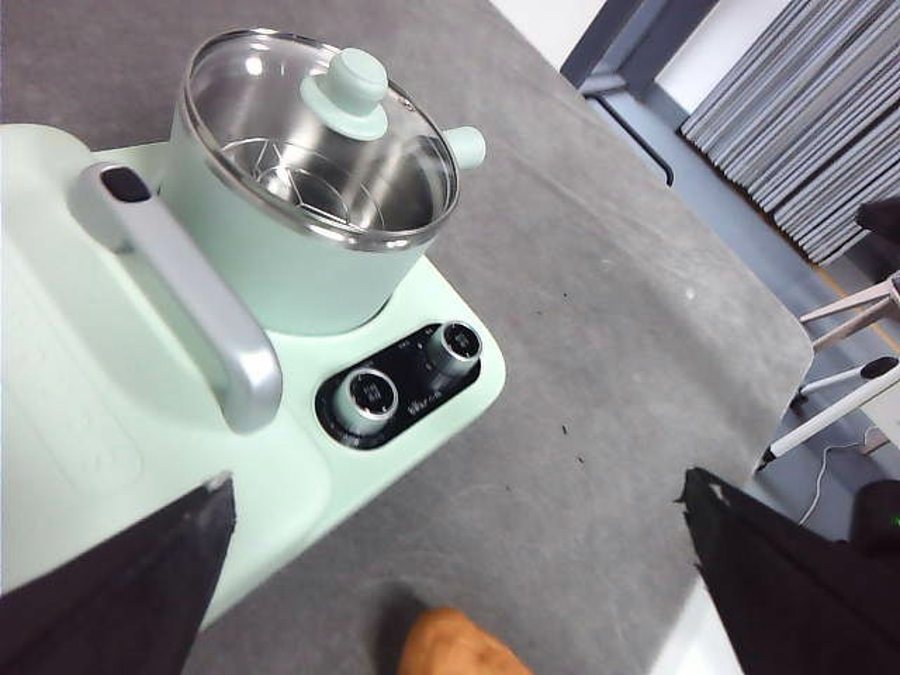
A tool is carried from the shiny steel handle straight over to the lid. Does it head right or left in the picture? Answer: Right
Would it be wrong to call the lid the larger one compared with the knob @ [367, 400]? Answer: No
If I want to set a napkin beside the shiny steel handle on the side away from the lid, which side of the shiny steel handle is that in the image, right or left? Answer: Left
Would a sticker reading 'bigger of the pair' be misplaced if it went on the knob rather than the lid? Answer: Yes
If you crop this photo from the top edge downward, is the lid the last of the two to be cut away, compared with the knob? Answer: No
